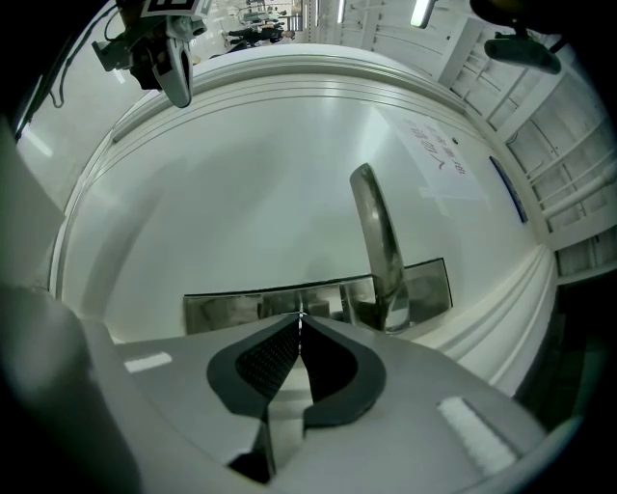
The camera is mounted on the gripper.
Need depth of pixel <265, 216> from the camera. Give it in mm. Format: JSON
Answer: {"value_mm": 169}
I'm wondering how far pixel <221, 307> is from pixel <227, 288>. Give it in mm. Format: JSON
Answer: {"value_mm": 21}
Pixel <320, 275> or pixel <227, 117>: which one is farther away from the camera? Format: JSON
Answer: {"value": "pixel <227, 117>"}
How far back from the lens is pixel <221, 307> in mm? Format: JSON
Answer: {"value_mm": 132}
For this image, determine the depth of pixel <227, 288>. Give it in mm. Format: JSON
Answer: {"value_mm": 143}
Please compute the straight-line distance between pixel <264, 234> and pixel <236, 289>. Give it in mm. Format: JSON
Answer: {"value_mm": 68}
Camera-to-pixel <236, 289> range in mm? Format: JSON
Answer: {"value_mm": 142}
